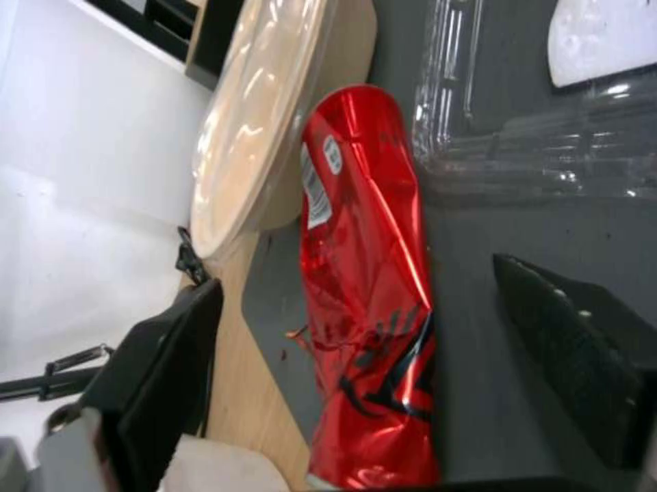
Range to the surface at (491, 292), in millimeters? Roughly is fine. About 128 millimetres.
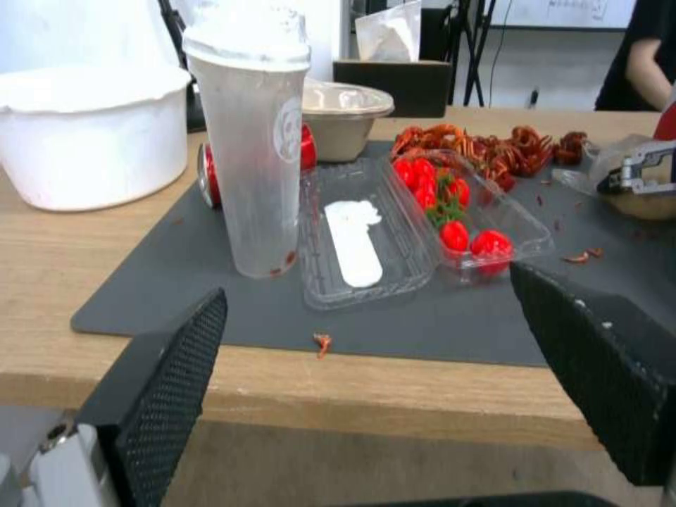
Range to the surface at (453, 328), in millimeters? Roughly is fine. About 249 millimetres.
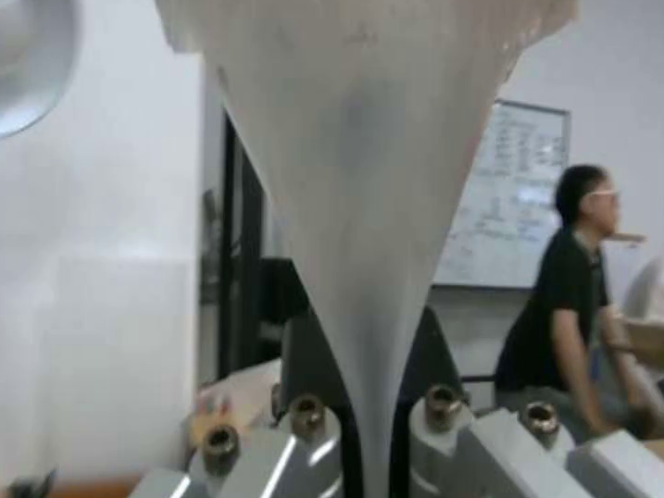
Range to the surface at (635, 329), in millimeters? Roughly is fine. About 1692 millimetres.
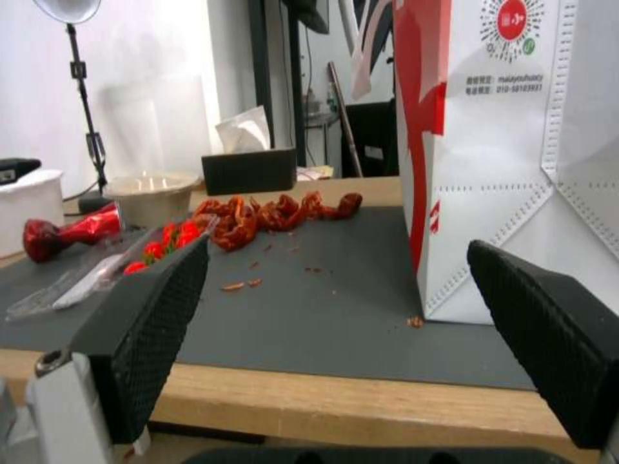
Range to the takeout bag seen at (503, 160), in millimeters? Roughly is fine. About 256 millimetres.
